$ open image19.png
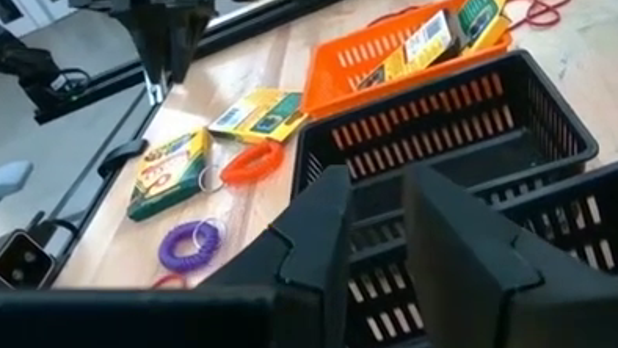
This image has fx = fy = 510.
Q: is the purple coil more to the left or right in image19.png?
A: left
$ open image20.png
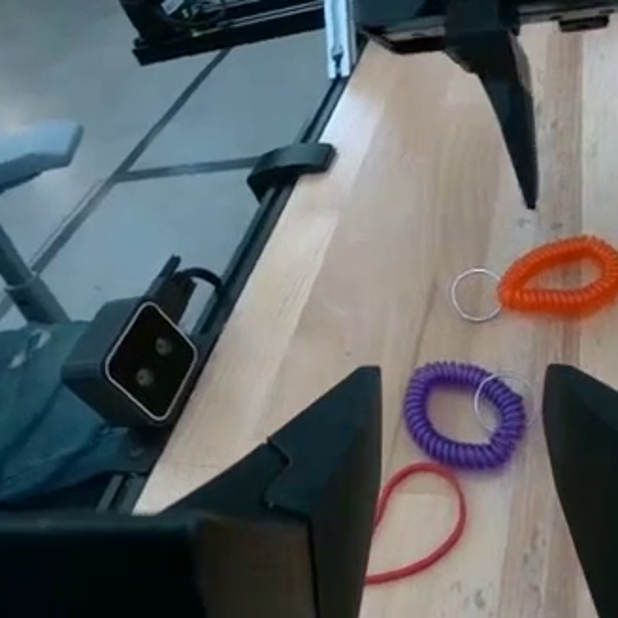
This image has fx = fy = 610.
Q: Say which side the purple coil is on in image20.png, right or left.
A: right
